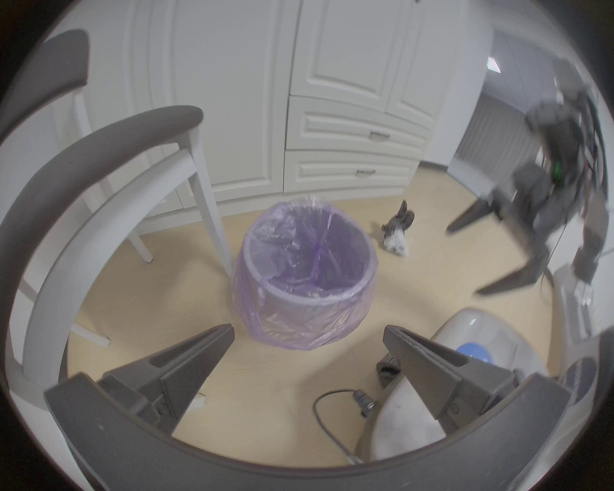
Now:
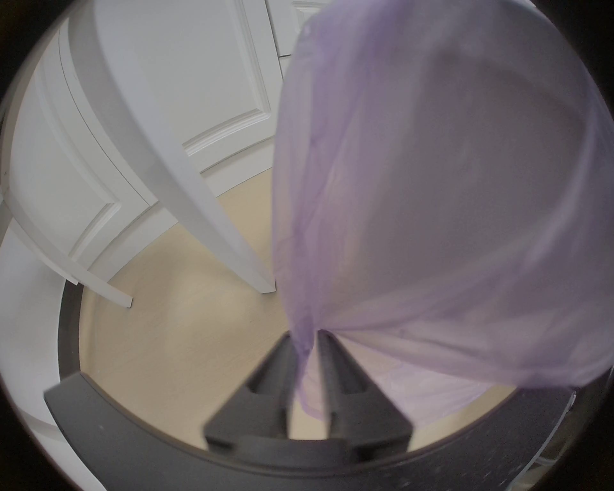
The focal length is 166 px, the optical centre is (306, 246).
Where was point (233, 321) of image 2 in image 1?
[212, 287]
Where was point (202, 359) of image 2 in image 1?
[189, 301]
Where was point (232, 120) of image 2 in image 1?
[247, 179]
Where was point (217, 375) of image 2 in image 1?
[194, 310]
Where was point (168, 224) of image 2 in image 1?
[189, 222]
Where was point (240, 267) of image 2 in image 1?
[226, 263]
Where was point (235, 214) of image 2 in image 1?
[232, 234]
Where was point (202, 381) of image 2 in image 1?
[185, 311]
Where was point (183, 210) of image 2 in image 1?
[216, 242]
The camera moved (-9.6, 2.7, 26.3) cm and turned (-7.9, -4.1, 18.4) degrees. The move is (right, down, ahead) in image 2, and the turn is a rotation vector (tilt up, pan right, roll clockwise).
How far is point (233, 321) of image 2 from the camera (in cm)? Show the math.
Match in image 1: (212, 287)
Lens distortion: too large to triangulate
Estimated depth ≈ 22.1 cm
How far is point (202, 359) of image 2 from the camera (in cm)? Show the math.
Match in image 1: (189, 301)
Lens distortion: too large to triangulate
Estimated depth ≈ 19.2 cm
